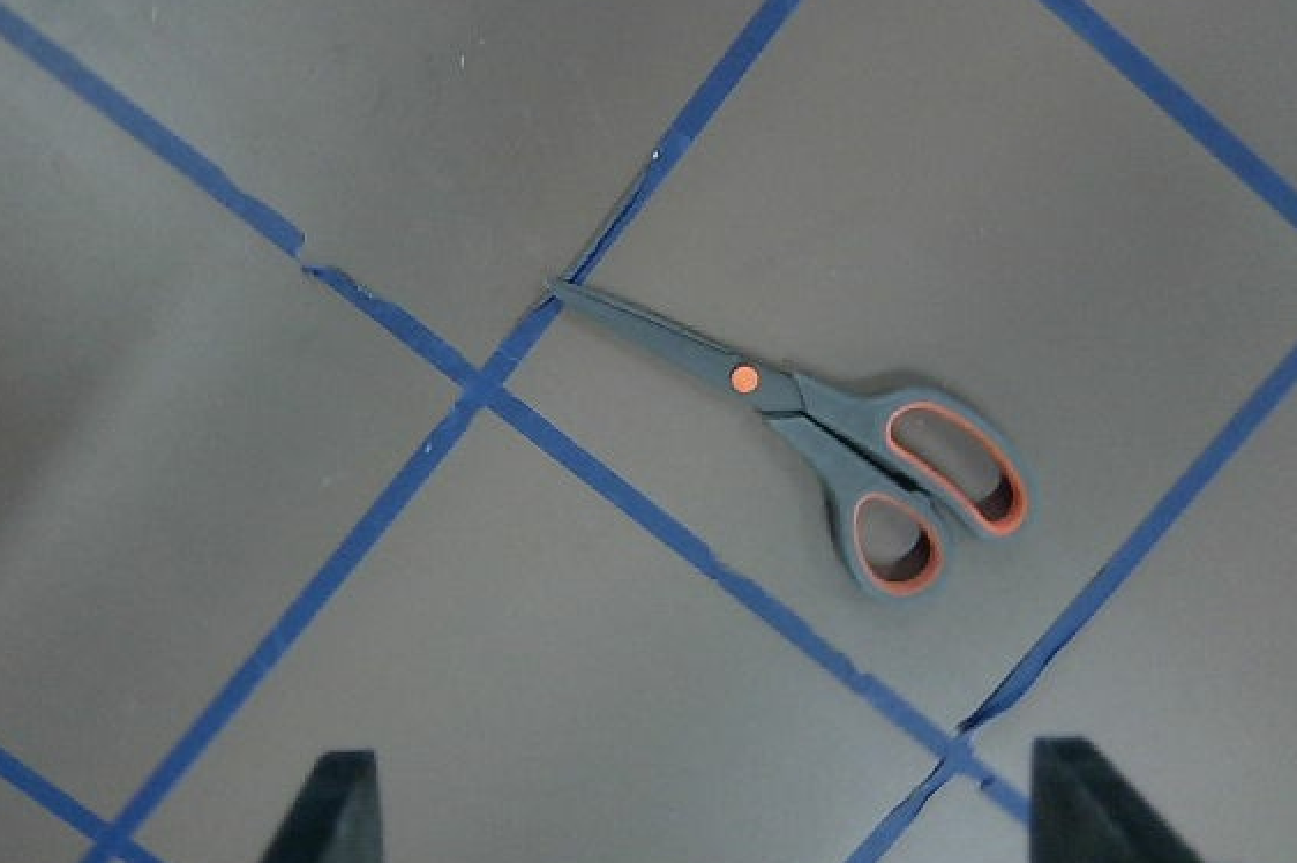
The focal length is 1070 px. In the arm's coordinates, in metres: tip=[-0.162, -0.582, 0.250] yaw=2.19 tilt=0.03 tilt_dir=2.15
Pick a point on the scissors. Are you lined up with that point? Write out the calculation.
Scissors: at (908, 455)
Where the gripper would land: (636, 463)
Error right in the picture ≈ 0.101 m
Error up in the picture ≈ 0.003 m
Picture right, in the arm's axes = (cos(yaw), sin(yaw)) = (cos(2.19), sin(2.19)) = (-0.580, 0.814)
Picture up, in the arm's axes = (-sin(yaw), cos(yaw)) = (-0.814, -0.580)
Move = error right × picture right + error up × picture up = 0.101 × (-0.580, 0.814) + 0.003 × (-0.814, -0.580) = (-0.061, 0.080) m
Goal = tip + move = (-0.162, -0.582) + (-0.061, 0.080) = (-0.223, -0.502) m
Length of the move = √((-0.061)² + 0.080²) = 0.101 m
Lined up (within 0.02 m)? 0.101 ≥ 0.02, so no
